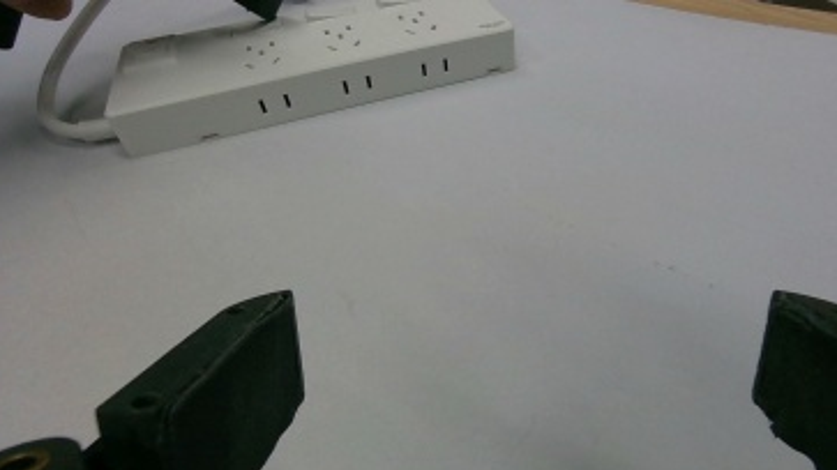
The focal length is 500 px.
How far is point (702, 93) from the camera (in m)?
0.266
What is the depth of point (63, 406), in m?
0.159
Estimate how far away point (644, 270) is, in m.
0.184
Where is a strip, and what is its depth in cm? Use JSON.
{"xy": [317, 56], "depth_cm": 26.5}
